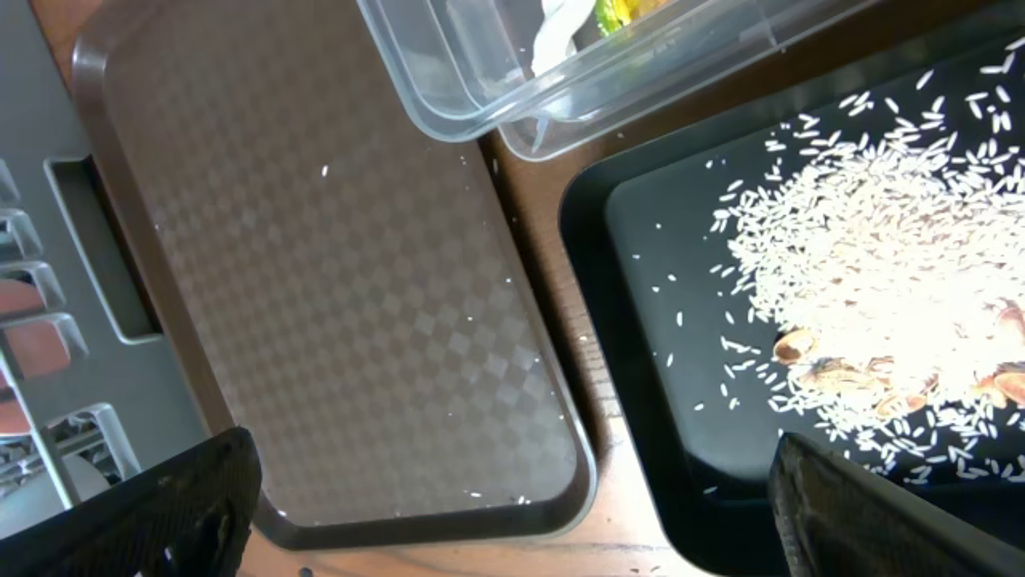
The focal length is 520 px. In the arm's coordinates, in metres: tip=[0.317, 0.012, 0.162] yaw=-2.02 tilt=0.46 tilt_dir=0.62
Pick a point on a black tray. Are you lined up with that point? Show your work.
Black tray: at (643, 199)
Going straight down, the gripper lands at: (652, 293)
Error right in the picture ≈ -0.007 m
Error up in the picture ≈ 0.043 m
Picture right, in the arm's axes = (cos(yaw), sin(yaw)) = (cos(-2.02), sin(-2.02)) = (-0.434, -0.901)
Picture up, in the arm's axes = (-sin(yaw), cos(yaw)) = (0.901, -0.434)
Move = error right × picture right + error up × picture up = -0.007 × (-0.434, -0.901) + 0.043 × (0.901, -0.434) = (0.042, -0.012) m
Target = tip + move = (0.317, 0.012) + (0.042, -0.012) = (0.359, 0.000) m
Distance to move = √(0.042² + (-0.012)²) = 0.044 m
Lined up (within 0.02 m)? 0.044 ≥ 0.02, so no
